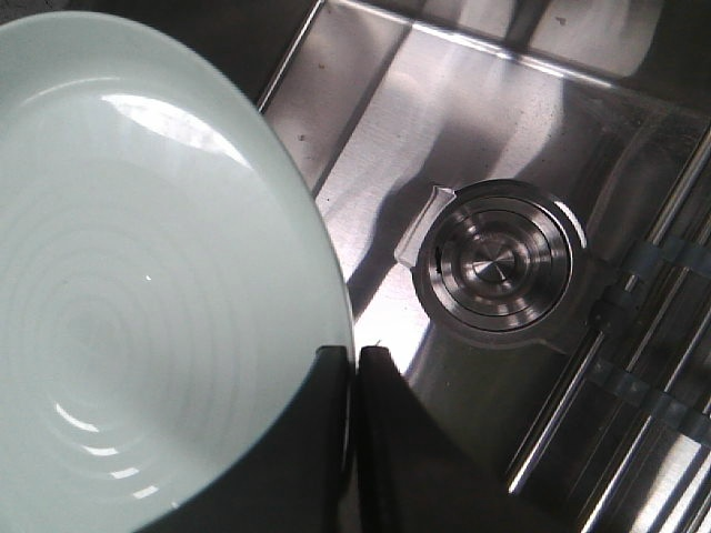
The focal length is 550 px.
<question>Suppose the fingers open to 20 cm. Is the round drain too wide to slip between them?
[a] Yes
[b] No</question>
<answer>b</answer>
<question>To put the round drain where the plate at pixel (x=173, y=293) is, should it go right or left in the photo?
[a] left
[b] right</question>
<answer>a</answer>
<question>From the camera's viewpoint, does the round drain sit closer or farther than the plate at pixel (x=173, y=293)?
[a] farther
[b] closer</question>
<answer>a</answer>
